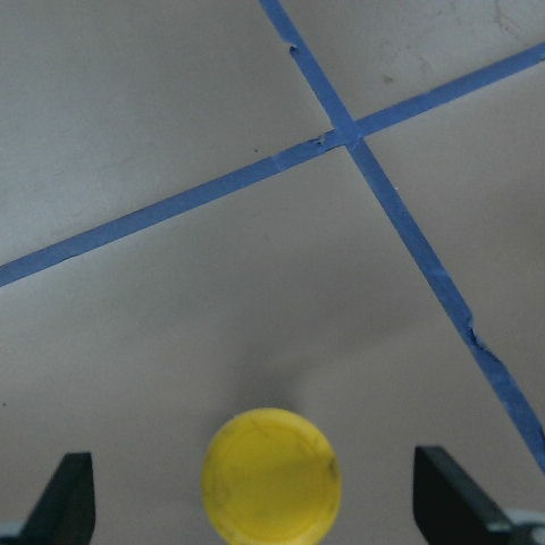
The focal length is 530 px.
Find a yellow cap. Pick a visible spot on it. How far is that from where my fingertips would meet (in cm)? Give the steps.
Where the fingertips would meet: pixel (250, 462), depth ≈ 16.0 cm
Yellow cap: pixel (270, 477), depth ≈ 14.5 cm
Ahead = object depth − fingertip depth = 14.5 − 16.0 = -1.5 cm
Right of the fingertips ≈ 0.5 cm
Down from the fingertips ≈ -0.2 cm
Total distance = √(ahead² + right² + down²) = √((-1.5)² + 0.5² + (-0.2)²) = 1.6 cm
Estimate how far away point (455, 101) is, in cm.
26.5
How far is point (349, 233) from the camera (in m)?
0.246
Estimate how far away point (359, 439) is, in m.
0.218
